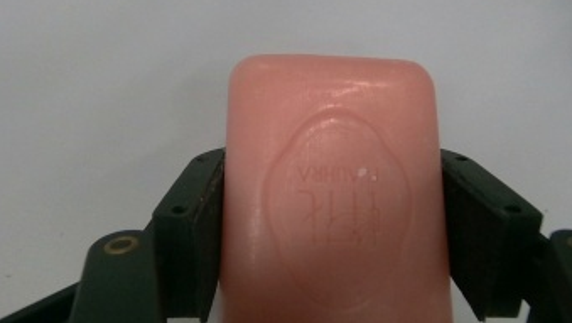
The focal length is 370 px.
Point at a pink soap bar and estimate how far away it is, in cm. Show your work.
Position in the image: (336, 281)
Edge pixels: (225, 206), (441, 206)
Apparent span = 441 - 225 = 216 px
Actual span ≈ 4.8 cm
Depth = focal length · actual span / apparent span = 370 · 4.8 / 216 = 8.2 cm
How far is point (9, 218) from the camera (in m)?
0.114
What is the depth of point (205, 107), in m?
0.126
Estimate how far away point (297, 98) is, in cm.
8.3
